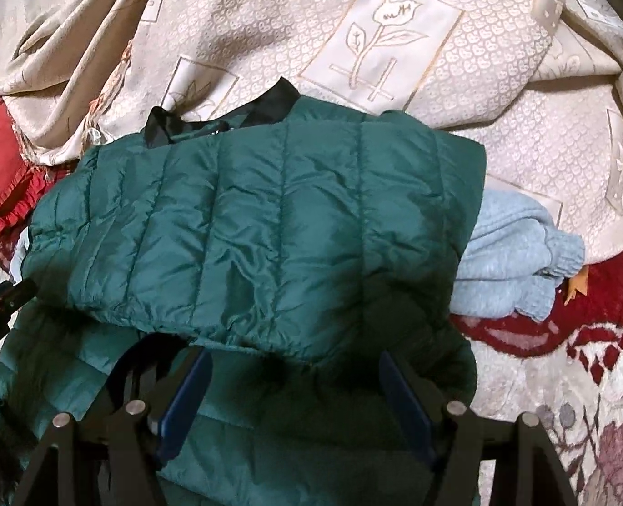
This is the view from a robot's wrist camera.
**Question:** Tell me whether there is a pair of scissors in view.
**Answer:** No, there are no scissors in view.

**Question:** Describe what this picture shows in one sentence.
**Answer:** A dark green quilted puffer garment lies in front of black gripper jaws, with a light blue knit item, a cream patterned fabric and a red-and-cream floral textile around it.

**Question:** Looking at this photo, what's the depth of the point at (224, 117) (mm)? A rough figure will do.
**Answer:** Close to 260 mm.

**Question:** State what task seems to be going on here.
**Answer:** It looks like clothing is being handled, possibly folded, with the grippers.

